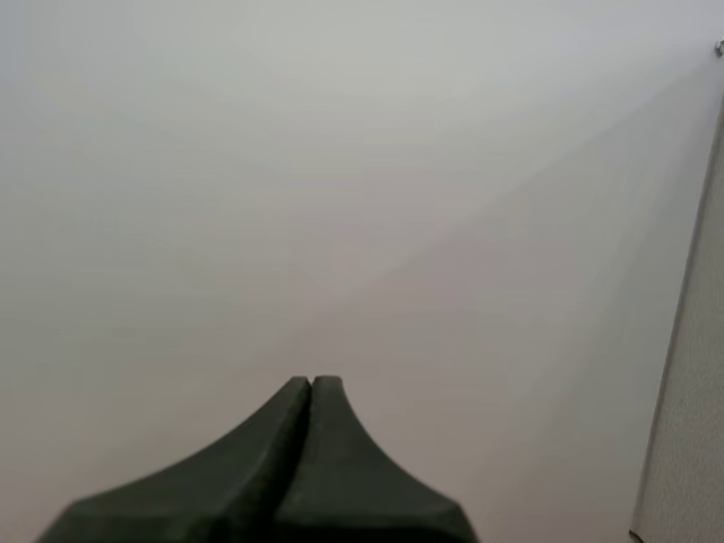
the spot at (106, 169) or the spot at (593, 454) farther away = spot at (593, 454)
the spot at (621, 360) camera range (millimetres) = 516
the spot at (244, 372) depth from viewpoint (millimetres) = 485
